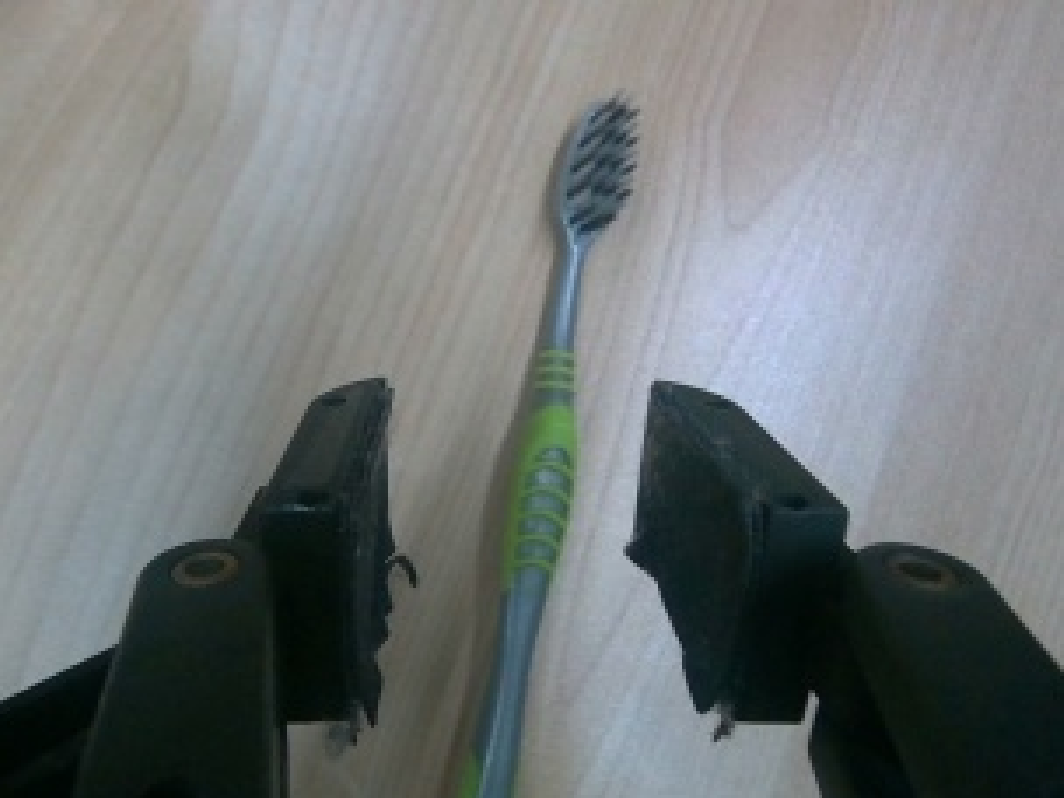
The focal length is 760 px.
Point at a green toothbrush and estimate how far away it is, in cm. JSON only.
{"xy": [540, 509], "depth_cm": 15.1}
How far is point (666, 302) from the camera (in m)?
0.167
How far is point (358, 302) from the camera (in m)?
0.166
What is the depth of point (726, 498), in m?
0.080
